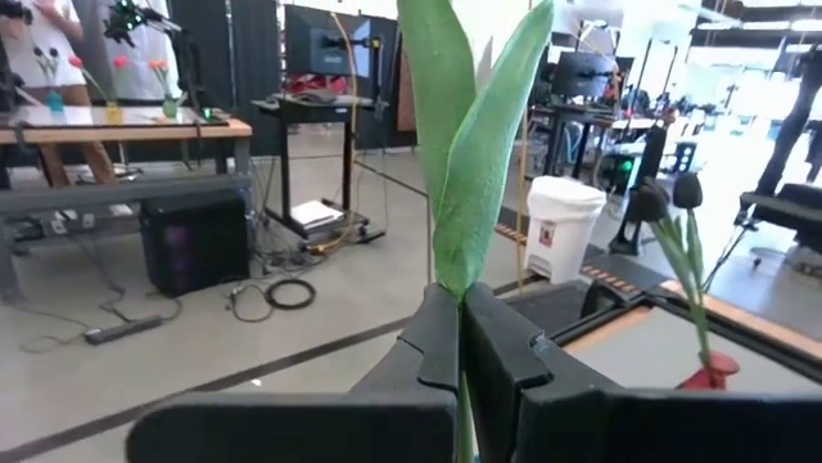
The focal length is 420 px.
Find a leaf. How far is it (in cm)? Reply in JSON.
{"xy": [483, 139], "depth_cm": 10.1}
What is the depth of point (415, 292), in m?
2.407
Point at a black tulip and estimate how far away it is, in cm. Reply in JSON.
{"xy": [686, 187], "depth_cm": 50.4}
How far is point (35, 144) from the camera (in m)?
1.836
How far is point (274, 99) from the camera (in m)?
2.622
